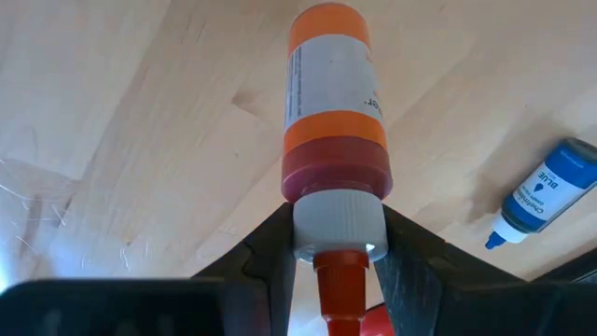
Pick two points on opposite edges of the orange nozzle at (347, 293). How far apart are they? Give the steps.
Physical span ≈ 1.2 cm
Edges: (319, 293), (364, 293)
Span in pixels = 364 - 319 = 45 px
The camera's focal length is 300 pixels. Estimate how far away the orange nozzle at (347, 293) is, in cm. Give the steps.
Distance = focal length * physical span / span in pixels = 300 * 1.2 / 45 = 8.0 cm
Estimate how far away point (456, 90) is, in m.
0.187
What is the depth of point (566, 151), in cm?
22.3
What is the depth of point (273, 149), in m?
0.194
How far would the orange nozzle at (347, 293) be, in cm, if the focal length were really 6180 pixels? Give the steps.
Distance = focal length * physical span / span in pixels = 6180 * 1.2 / 45 = 164.8 cm
